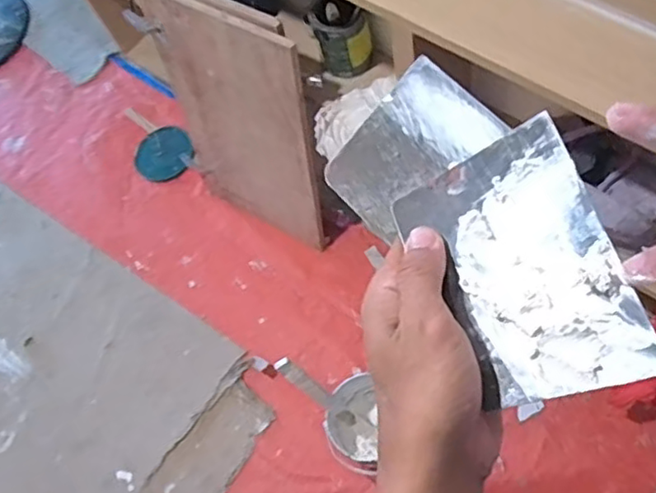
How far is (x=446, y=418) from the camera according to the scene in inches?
10.78

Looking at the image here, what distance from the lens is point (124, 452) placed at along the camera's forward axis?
4.865 feet

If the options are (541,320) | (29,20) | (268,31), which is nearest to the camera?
(541,320)

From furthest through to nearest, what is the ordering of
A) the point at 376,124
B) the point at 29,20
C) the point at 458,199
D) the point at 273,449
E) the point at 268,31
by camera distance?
1. the point at 29,20
2. the point at 273,449
3. the point at 268,31
4. the point at 376,124
5. the point at 458,199

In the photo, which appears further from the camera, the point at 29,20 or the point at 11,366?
the point at 29,20

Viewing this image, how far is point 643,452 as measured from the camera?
129.0 cm

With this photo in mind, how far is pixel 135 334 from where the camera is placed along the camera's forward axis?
5.297 feet

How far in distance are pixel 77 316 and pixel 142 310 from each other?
16.8cm

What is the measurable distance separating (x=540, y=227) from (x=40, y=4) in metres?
2.23

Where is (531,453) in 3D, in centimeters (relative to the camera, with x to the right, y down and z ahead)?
(42.5, 43.4, 130.8)

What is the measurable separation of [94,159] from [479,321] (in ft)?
5.73

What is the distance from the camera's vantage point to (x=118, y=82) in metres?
1.95

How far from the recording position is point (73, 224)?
176.2cm

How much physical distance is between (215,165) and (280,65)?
49.5 cm

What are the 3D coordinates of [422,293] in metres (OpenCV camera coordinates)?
(0.044, 0.022, 0.296)

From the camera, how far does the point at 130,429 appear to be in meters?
1.50

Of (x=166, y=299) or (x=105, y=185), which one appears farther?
(x=105, y=185)

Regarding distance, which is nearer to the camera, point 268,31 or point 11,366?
point 268,31

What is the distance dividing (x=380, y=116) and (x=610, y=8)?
560 mm

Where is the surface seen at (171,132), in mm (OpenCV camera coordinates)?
(-428, -312, 1802)

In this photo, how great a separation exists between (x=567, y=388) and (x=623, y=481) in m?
1.21

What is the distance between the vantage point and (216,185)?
166.5 cm

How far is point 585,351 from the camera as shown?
275 mm
